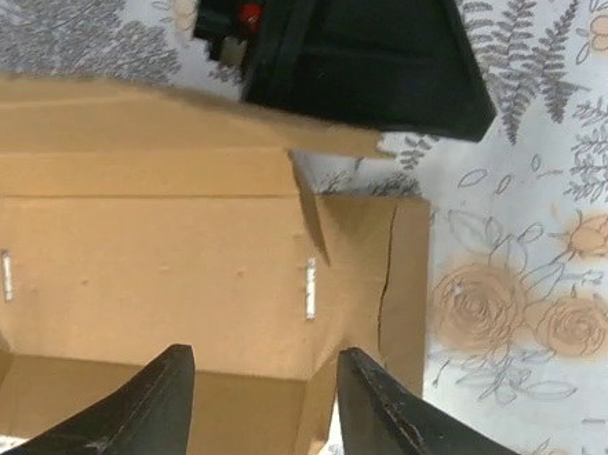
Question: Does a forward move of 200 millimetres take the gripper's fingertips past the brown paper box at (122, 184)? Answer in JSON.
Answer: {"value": true}

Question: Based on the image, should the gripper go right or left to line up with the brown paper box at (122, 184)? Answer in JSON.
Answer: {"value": "left"}

